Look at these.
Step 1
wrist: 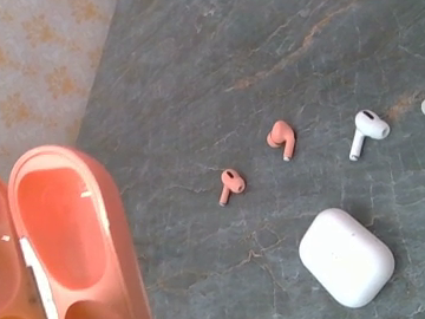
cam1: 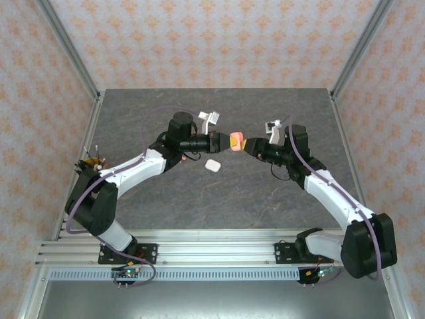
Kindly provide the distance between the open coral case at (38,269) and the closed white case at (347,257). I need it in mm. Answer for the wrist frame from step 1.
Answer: ~217 mm.
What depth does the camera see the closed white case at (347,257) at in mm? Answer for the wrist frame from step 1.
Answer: ~281 mm.
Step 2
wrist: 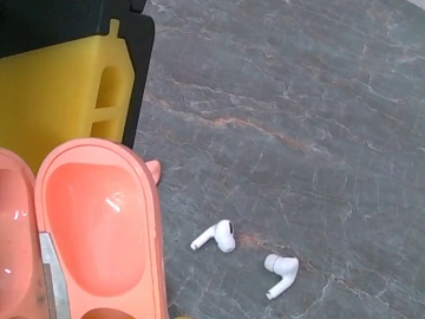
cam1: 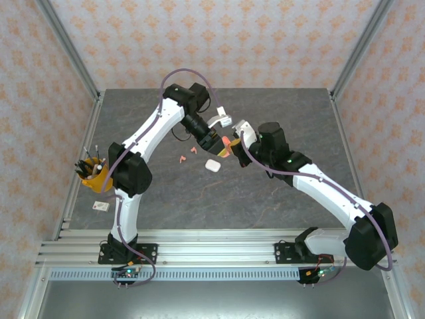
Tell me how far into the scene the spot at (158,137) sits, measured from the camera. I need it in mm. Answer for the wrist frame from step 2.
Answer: ~388 mm.
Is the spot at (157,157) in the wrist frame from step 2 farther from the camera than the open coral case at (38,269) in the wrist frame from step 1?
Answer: Yes.
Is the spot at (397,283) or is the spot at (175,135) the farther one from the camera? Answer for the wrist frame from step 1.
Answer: The spot at (175,135).
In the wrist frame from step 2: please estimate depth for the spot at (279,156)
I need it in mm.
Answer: ~388 mm.
